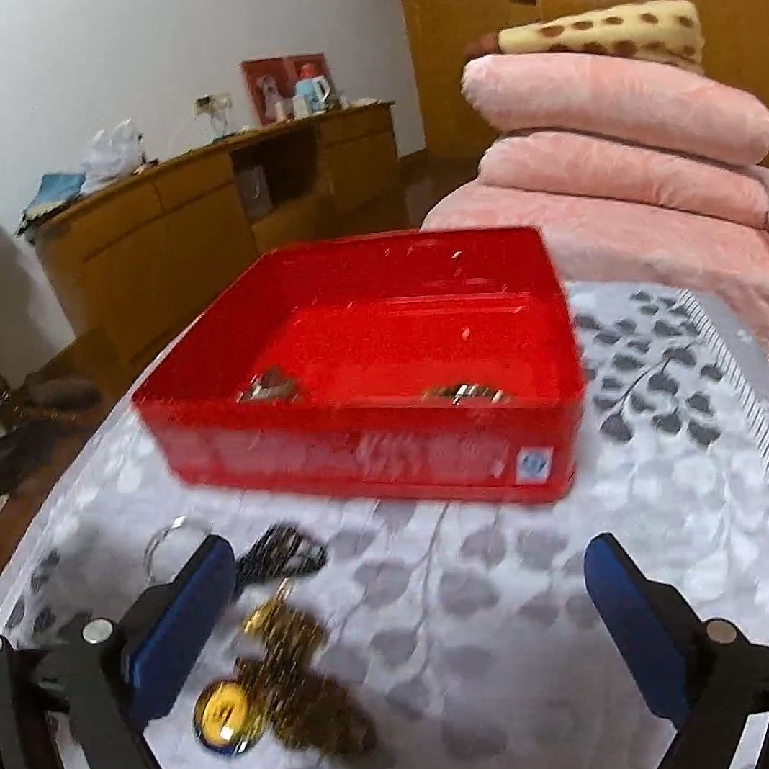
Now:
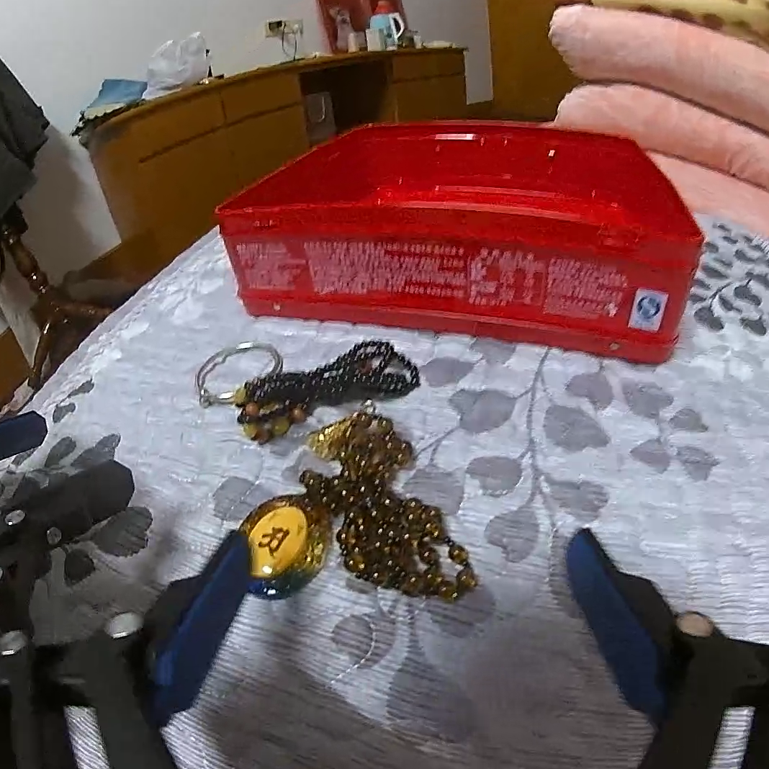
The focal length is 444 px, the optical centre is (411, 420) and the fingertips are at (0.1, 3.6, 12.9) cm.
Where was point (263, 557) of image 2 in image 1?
[217, 729]
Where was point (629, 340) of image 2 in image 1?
[522, 488]
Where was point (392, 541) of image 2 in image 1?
[313, 712]
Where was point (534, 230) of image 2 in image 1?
[412, 416]
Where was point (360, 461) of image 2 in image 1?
[280, 647]
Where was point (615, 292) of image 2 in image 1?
[499, 454]
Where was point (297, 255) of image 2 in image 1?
[210, 442]
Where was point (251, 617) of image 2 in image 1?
out of view
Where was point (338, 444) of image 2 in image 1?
[262, 631]
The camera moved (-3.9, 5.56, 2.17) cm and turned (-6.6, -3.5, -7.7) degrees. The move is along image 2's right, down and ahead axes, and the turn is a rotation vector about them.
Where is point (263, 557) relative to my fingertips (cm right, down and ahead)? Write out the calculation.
In image 1: (217, 729)
Lens distortion: too large to triangulate
Estimated depth ~ 13.6 cm
Right of the camera ~ -4.9 cm
Down from the camera ~ 4.6 cm
Offset = (right, down, depth) - fingertips = (-4.9, 4.6, 13.6) - (0.1, 3.6, 12.9) = (-5.0, 1.0, 0.7) cm
Between the fingers? maybe
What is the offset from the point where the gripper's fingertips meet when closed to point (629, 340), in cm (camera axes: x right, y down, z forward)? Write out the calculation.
In image 1: (522, 488)
Lens distortion: too large to triangulate
Estimated depth ~ 18.8 cm
Right of the camera ~ 10.2 cm
Down from the camera ~ -3.7 cm
Offset = (right, down, depth) - fingertips = (10.2, -3.7, 18.8) - (0.1, 3.6, 12.9) = (10.1, -7.3, 5.9) cm
Between the fingers? no
